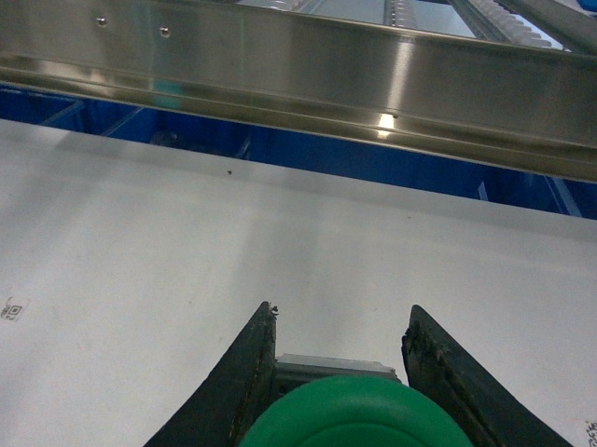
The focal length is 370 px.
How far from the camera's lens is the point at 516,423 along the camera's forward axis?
0.208 feet

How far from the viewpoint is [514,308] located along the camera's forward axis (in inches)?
13.18

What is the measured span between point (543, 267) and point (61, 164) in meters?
0.525

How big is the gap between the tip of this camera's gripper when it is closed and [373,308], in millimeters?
231

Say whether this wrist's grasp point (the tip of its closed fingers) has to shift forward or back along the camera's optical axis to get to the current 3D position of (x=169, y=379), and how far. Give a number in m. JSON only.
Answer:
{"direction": "forward", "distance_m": 0.171}

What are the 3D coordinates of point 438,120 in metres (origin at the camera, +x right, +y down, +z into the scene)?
(0.115, -0.095, 0.321)

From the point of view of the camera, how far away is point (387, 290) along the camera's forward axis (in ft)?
1.102

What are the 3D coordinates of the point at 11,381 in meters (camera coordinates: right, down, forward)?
(-0.208, 0.107, 0.264)

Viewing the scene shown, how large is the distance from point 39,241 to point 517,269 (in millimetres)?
457

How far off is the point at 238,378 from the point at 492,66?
301 mm

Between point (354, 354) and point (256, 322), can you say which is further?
point (354, 354)

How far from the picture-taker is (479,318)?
1.068 ft

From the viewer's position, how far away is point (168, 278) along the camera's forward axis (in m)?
0.327

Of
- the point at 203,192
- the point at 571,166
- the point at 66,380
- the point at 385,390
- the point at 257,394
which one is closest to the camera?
the point at 385,390

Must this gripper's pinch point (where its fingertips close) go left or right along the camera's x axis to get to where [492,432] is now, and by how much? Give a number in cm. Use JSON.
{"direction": "right", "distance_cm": 2.3}

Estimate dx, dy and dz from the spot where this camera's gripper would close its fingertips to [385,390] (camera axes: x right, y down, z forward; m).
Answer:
(0.005, 0.005, -0.037)

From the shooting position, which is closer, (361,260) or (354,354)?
(354,354)

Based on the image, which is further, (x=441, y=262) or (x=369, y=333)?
(x=441, y=262)

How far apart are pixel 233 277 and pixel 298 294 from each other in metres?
0.060

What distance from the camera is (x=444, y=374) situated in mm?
78

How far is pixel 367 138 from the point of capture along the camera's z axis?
343 mm

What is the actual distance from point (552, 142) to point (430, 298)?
16.7 centimetres

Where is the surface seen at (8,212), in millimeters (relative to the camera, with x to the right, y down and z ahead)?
(-293, -18, 367)

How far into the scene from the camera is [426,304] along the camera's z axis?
32.9cm

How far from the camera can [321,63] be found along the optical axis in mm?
304

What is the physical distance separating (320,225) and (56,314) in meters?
0.242

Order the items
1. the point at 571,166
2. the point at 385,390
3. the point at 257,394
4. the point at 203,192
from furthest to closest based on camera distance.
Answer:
the point at 203,192
the point at 571,166
the point at 257,394
the point at 385,390
